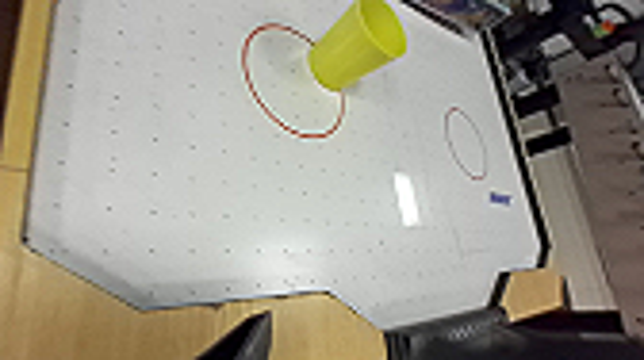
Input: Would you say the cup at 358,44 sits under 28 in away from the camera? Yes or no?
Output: Yes
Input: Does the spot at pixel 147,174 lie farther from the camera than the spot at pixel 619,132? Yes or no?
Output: No
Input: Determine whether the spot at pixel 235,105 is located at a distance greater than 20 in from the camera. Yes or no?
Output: No
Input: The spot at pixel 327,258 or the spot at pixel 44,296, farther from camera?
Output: Probably the spot at pixel 327,258.
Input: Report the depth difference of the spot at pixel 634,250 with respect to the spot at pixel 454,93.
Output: It's 38 in deeper.
